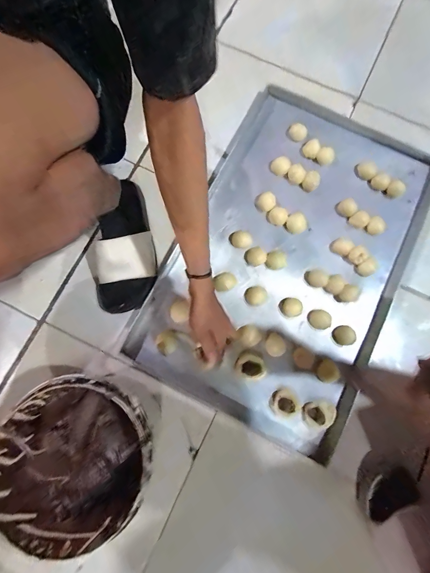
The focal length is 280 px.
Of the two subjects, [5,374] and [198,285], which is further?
[5,374]

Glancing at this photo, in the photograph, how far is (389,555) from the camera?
0.493m

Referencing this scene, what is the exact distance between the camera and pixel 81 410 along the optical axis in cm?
46.3

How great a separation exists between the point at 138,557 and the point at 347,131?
1006 millimetres

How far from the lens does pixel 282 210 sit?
61.9cm

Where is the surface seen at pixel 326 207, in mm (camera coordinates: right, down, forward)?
(255, -181, 638)

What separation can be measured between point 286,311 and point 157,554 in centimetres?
47.7

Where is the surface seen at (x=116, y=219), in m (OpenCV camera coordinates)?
(-0.196, -0.133, 0.567)

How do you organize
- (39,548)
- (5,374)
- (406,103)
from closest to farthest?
1. (39,548)
2. (5,374)
3. (406,103)

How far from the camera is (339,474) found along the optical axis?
21.81 inches

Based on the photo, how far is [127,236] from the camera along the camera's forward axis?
567 millimetres

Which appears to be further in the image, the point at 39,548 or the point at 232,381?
the point at 232,381

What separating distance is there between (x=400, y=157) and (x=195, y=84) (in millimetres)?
582

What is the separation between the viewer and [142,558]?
1.851ft

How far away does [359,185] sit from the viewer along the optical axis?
64.6 centimetres

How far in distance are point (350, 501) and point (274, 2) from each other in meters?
1.375

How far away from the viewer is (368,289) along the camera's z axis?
602 millimetres

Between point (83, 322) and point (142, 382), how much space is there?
0.173 m

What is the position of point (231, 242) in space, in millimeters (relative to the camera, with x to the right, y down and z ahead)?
(36, -97, 617)

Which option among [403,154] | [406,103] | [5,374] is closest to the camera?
[5,374]

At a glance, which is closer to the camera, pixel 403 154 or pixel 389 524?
pixel 389 524

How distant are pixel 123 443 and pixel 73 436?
77 mm

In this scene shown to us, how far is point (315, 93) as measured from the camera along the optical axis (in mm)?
673
